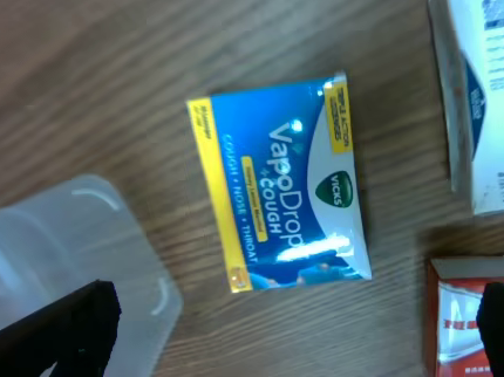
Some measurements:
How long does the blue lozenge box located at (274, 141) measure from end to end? Approx. 10.9 cm
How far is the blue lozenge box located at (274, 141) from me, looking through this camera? Approx. 18.9 cm
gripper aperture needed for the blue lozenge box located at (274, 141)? Approx. 7.6 cm
